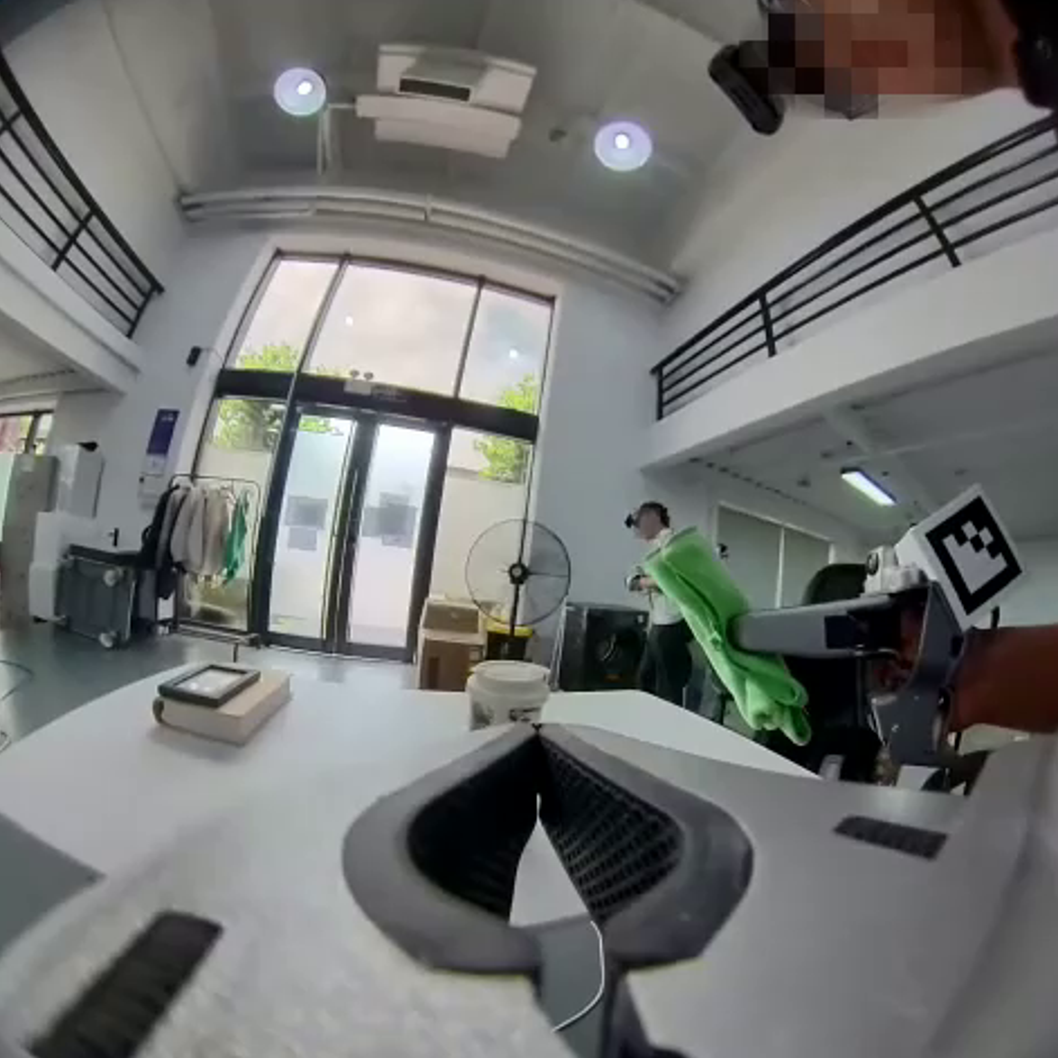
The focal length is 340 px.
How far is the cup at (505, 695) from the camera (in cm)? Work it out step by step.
Real size ≈ 8.3 cm
Endpoints: (468, 695), (549, 695)
Size in pixels = 549 − 468 = 81 px
Distance from the camera = focal length × real size / size in pixels = 340 × 8.3 / 81 = 34.8 cm
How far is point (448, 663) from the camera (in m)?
2.463
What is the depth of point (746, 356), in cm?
241.5
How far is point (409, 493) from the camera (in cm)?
321.9
